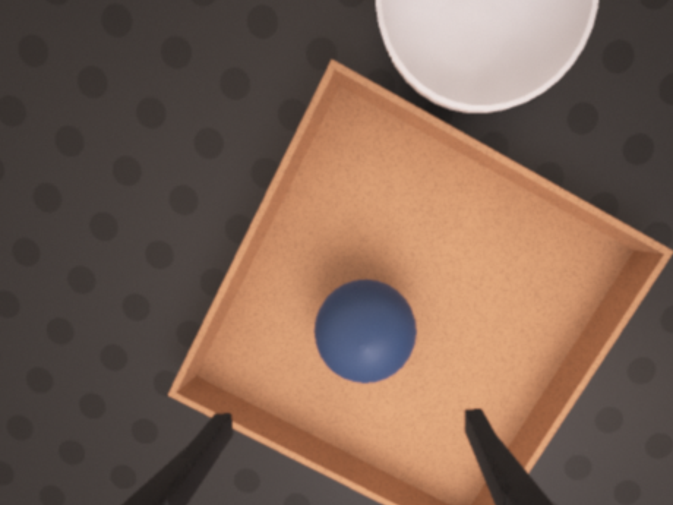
Question: For this image, determine the depth of the ball located at (365, 331). Use centimeters. A rough figure will do. Just the number.
Answer: 21

Question: Please tell me whether the bowl located at (486, 5) or the spot at (139, 109) is farther from the camera.
Answer: spot at (139, 109)

Question: Estimate, in the real 3D scene, the distance from the bowl located at (486, 5) to the ball located at (365, 331). Use centimeters. A rough figure will do. Just the number.
Answer: 23

